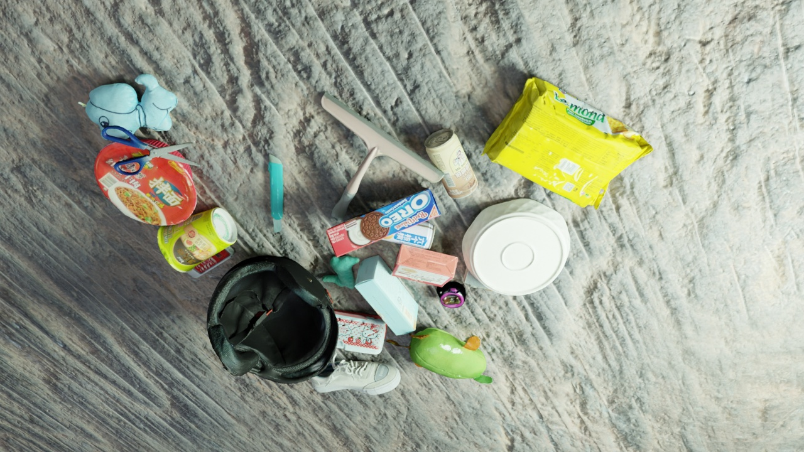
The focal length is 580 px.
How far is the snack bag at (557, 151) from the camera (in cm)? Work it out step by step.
Opposite edges: (525, 84), (650, 152)
Physical size across the line of sight ~ 23.8 cm
Size in pixels = sqrt((650 - 525)**2 + (152 - 84)**2) = 142 px
Distance from the camera = focal length * physical size / size in pixels = 580 * 23.8 / 142 = 97.2 cm
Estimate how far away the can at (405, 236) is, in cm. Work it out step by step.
Opposite edges: (382, 238), (430, 248)
Physical size across the line of sight ~ 9.6 cm
Size in pixels = sqrt((430 - 382)**2 + (248 - 238)**2) = 49 px
Distance from the camera = focal length * physical size / size in pixels = 580 * 9.6 / 49 = 113.6 cm
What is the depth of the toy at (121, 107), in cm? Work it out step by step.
Opposite edges: (78, 103), (175, 96)
Physical size across the line of sight ~ 17.2 cm
Size in pixels = sqrt((175 - 78)**2 + (103 - 96)**2) = 97 px
Distance from the camera = focal length * physical size / size in pixels = 580 * 17.2 / 97 = 102.8 cm
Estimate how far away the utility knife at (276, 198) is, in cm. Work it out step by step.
Opposite edges: (275, 156), (277, 232)
Physical size across the line of sight ~ 14.8 cm
Size in pixels = sqrt((277 - 275)**2 + (232 - 156)**2) = 76 px
Distance from the camera = focal length * physical size / size in pixels = 580 * 14.8 / 76 = 112.9 cm
